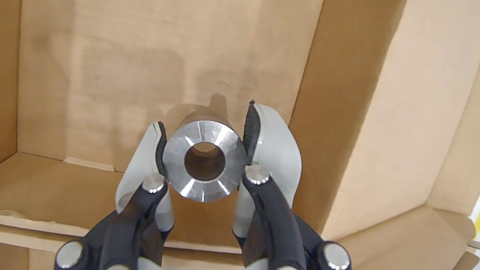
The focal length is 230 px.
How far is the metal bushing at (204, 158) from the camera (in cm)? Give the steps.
True span ≈ 3.8 cm
Edge pixels: (204, 119), (204, 202)
Span in pixels = 202 - 119 = 83 px
Depth = focal length × true span / span in pixels = 230 × 3.8 / 83 = 10.5 cm
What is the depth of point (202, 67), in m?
0.17
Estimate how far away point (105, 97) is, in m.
0.17
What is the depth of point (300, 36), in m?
0.17
